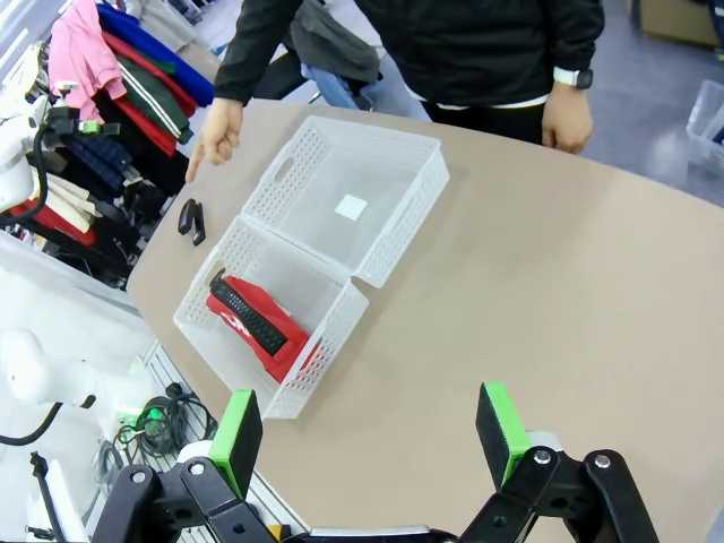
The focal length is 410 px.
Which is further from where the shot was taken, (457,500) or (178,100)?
(178,100)

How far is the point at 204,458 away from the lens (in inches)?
3.64

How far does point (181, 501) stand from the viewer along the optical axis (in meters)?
0.08

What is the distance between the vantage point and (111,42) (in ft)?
4.39

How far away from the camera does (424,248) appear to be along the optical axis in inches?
21.43

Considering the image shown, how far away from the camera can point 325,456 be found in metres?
0.49

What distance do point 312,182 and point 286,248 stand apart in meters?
0.16

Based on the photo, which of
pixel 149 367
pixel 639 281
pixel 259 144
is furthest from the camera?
pixel 149 367

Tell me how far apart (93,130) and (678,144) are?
188.7 cm

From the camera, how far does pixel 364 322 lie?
0.55 meters

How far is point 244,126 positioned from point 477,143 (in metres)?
0.63

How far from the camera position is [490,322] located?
1.505 feet

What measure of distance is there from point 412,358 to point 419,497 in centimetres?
16.7

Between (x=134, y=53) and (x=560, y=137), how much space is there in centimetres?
175.4

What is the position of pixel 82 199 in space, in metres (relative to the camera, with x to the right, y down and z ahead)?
(-1.324, -0.381, 1.600)

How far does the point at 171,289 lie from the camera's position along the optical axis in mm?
820

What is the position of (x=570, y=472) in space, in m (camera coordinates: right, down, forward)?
(0.053, 0.049, 0.087)

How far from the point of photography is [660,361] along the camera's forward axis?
1.119 feet

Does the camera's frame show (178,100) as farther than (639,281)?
Yes

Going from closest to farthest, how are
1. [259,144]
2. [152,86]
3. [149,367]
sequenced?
[259,144], [149,367], [152,86]

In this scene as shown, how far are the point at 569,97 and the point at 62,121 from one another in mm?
933

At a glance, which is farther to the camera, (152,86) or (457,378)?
(152,86)

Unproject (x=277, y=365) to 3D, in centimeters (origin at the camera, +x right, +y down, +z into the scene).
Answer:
(-10.6, 10.8, 50.3)
